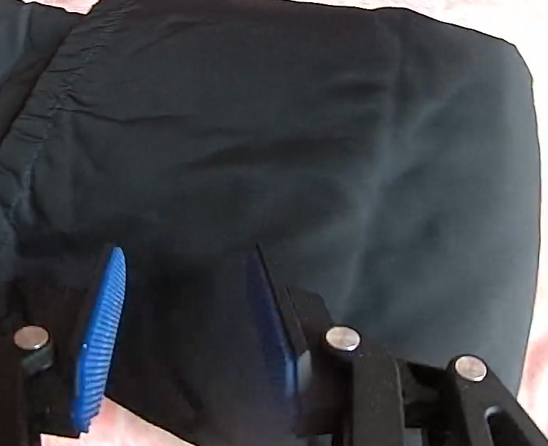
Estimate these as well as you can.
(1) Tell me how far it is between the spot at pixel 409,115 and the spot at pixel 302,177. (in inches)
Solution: 2.0
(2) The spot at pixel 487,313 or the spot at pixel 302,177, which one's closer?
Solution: spot at pixel 487,313
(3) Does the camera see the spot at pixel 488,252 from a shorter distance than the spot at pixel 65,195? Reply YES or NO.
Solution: YES
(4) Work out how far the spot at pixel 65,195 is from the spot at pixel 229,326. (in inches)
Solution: 3.7
